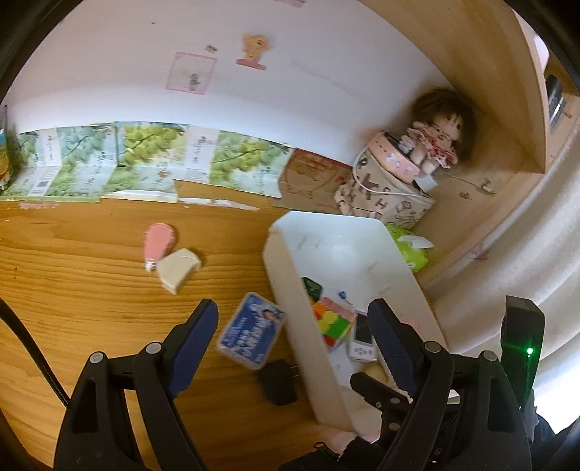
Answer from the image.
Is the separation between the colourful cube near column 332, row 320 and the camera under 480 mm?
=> Yes
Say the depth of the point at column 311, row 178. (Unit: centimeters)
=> It's roughly 51.6 cm from the lens.
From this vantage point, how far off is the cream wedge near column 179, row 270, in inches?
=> I'd say 10.2 in.
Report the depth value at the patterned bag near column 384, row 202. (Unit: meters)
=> That's 0.425 m.
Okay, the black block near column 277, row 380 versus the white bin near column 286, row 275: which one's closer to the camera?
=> The nearer one is the black block.
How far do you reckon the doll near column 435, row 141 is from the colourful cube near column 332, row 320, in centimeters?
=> 40.7 cm or so.
